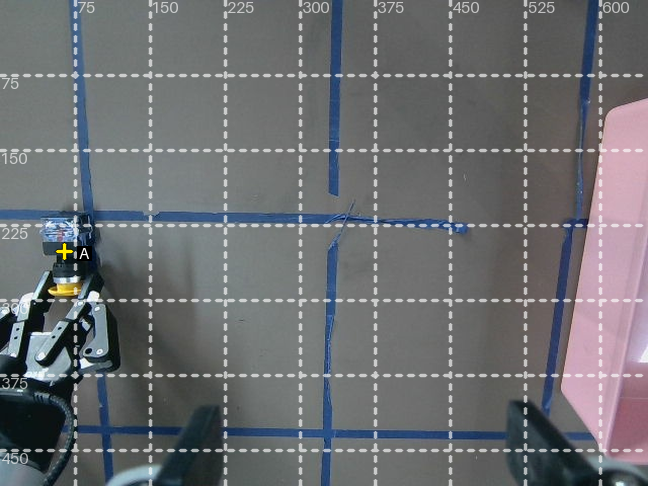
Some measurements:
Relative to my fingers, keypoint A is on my left.
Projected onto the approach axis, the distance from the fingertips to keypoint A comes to 11.2 inches.
